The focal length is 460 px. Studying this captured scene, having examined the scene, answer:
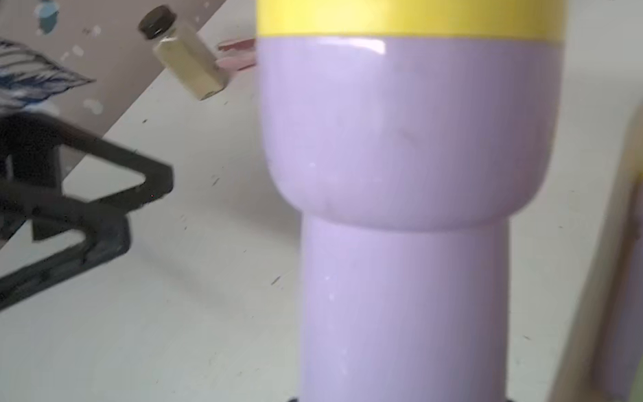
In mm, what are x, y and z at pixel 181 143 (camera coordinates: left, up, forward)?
(161, 68, 589)

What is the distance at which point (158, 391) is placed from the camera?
1.296 feet

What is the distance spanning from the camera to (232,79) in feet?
2.02

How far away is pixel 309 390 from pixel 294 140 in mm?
37

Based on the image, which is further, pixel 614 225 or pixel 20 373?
pixel 20 373

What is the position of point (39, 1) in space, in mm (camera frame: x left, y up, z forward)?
(369, 253, 675)

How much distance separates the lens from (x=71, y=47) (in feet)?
2.34

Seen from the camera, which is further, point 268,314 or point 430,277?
point 268,314

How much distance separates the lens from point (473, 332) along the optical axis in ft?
0.21

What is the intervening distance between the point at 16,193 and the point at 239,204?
28.8 cm

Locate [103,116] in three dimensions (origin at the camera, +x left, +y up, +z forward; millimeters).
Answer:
(323, 124, 765)

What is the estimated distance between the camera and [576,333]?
0.608ft

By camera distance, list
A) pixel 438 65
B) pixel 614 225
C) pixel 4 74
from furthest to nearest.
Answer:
pixel 4 74
pixel 614 225
pixel 438 65

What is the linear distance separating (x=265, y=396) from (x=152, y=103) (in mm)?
474

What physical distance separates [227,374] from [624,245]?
0.28 m

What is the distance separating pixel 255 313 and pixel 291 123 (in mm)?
336

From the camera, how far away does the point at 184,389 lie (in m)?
0.38

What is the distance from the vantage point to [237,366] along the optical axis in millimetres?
367

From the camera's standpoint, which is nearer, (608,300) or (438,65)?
(438,65)

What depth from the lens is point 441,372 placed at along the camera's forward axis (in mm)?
66

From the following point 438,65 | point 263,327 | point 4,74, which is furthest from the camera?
point 4,74

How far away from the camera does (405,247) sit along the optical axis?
0.06 m

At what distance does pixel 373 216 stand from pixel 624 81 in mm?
349
